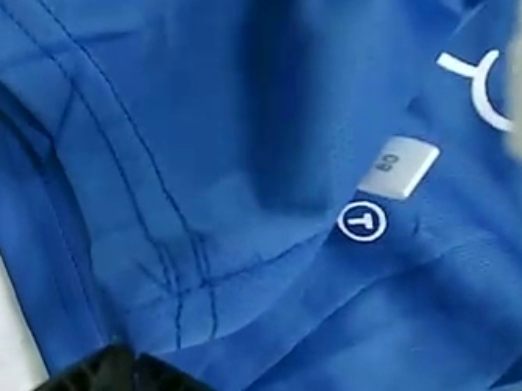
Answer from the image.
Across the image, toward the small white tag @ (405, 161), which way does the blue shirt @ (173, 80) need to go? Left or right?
Right.
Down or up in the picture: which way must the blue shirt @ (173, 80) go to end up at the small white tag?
Down.
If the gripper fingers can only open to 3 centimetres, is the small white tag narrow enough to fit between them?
Yep.
